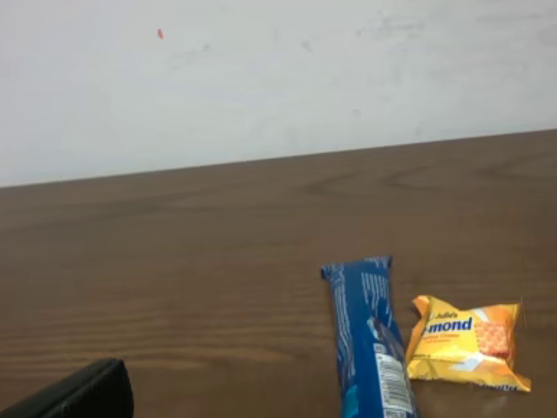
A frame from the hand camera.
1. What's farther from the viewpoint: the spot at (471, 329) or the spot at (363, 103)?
the spot at (363, 103)
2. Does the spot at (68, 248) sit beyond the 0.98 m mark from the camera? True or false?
false
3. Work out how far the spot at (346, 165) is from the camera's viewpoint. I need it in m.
approximately 0.568 m
